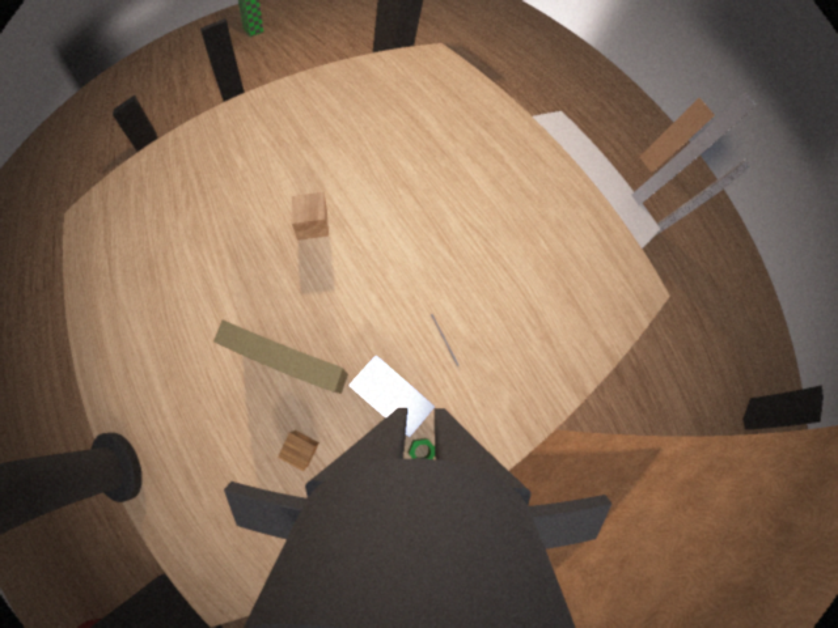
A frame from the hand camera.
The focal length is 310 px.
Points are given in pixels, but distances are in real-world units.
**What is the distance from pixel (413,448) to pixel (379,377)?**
8.1 centimeters.

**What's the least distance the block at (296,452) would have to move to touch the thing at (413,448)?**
9.3 centimeters.

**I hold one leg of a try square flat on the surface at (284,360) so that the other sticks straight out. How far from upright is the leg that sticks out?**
0°.

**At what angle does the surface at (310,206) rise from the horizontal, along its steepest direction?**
0°.

